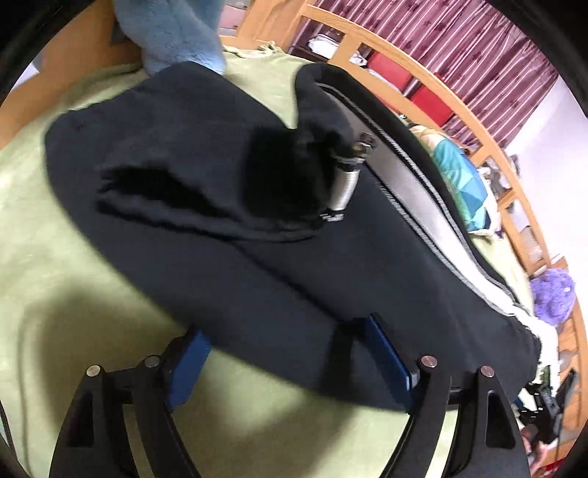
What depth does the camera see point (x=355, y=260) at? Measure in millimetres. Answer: 135
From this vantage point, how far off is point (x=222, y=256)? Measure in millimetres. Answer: 116
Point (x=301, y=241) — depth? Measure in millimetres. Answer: 129
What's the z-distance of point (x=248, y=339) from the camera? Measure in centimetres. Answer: 10.3
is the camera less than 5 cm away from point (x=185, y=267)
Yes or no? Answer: No
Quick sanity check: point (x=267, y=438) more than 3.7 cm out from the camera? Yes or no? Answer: Yes
